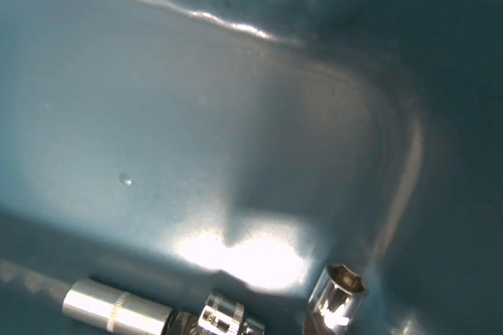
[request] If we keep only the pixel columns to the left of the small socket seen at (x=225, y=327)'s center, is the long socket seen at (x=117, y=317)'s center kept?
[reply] Yes.
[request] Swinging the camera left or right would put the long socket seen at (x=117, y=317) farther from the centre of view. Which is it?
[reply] Right.
